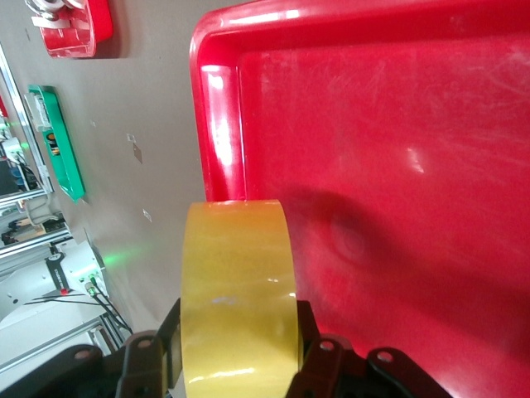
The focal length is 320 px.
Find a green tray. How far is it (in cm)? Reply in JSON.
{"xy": [69, 162], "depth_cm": 89.4}
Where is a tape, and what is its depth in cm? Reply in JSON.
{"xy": [238, 310], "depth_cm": 13.4}
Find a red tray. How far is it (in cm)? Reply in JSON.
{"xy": [376, 115], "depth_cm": 16.8}
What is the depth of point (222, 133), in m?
0.255
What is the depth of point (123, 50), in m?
0.398
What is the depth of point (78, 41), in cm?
51.8
